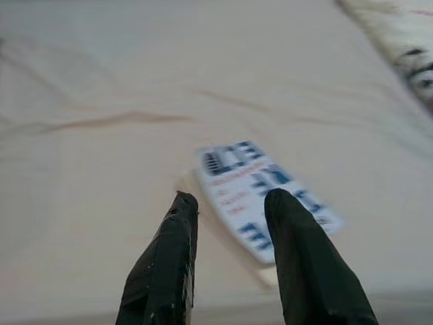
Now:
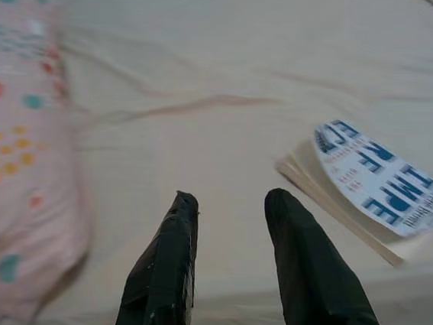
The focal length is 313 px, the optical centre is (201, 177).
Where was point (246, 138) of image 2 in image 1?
[153, 156]
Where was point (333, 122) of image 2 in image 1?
[239, 143]
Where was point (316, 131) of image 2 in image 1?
[207, 154]
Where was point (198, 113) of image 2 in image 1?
[114, 128]
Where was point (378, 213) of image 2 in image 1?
[251, 239]
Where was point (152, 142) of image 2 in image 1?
[61, 156]
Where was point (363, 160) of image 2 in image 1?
[254, 183]
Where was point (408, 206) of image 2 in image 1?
hidden
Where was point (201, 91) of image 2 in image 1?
[122, 105]
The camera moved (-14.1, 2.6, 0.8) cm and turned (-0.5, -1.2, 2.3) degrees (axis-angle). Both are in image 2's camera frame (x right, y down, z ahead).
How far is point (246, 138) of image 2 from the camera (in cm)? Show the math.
In image 1: (153, 156)
Lens distortion: small
Without the rotation = (153, 156) rotated by (0.5, 1.2, -2.3) degrees = (159, 155)
Parallax in x = 159 - 246 = -87 px
Pixels from centre = 159 - 201 = -42 px
Depth = (focal length · move right - pixels from centre · move ahead) / parallax = (313 · (-14.1) - (-42) · 0.8) / (-87) = (-4413.3 - (-33.6)) / (-87) = -4379.7 / (-87) = 50.3 cm
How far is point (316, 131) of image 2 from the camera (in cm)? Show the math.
In image 1: (207, 154)
Lens distortion: small
Without the rotation = (207, 154) rotated by (0.5, 1.2, -2.3) degrees = (213, 151)
Parallax in x = 213 - 316 = -103 px
Pixels from centre = 213 - 201 = 12 px
Depth = (focal length · move right - pixels from centre · move ahead) / parallax = (313 · (-14.1) - 12 · 0.8) / (-103) = (-4413.3 - 9.6) / (-103) = -4422.9 / (-103) = 42.9 cm
